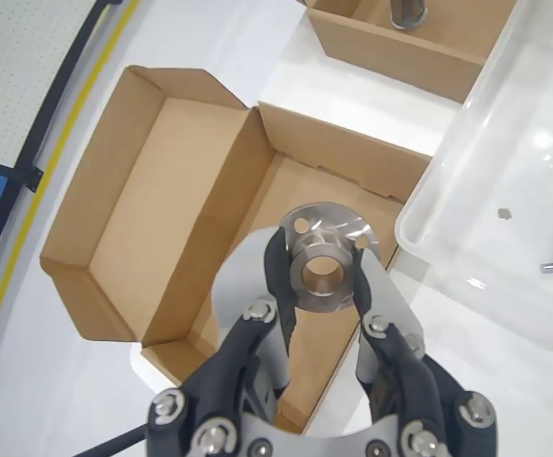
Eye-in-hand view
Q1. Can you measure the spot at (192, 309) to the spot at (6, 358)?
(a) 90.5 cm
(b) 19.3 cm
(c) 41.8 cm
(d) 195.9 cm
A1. (d) 195.9 cm

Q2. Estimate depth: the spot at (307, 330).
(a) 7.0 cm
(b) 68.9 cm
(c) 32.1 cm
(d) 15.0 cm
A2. (c) 32.1 cm

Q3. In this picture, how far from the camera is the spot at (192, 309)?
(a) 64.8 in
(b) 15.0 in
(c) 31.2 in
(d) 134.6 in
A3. (b) 15.0 in

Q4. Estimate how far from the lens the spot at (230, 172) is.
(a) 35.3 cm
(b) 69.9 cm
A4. (a) 35.3 cm

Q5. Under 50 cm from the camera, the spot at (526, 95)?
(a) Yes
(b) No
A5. (a) Yes

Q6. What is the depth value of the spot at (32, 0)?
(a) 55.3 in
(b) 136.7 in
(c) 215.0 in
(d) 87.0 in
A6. (a) 55.3 in

